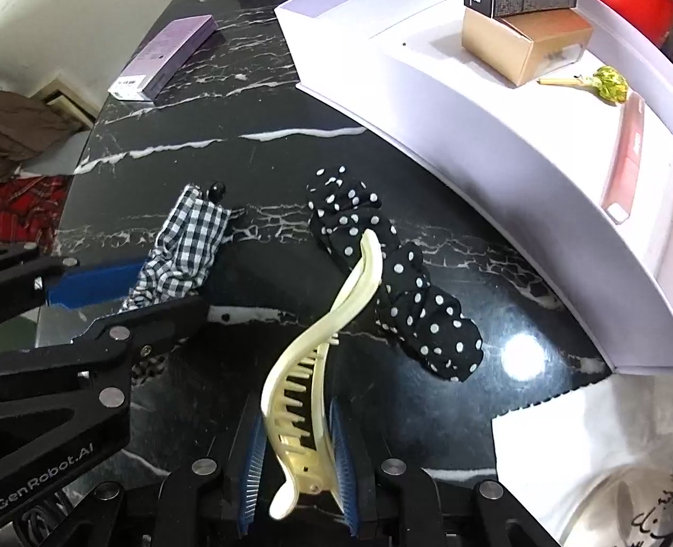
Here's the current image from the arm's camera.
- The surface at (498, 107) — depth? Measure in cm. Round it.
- 14 centimeters.
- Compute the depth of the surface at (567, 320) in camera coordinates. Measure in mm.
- 118 millimeters.
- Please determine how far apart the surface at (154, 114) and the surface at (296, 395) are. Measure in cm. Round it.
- 20 centimeters.
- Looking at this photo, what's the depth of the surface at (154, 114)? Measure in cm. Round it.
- 18 centimeters.
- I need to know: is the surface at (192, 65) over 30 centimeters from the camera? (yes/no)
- No.
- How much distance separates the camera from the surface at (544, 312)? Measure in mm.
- 121 millimeters.
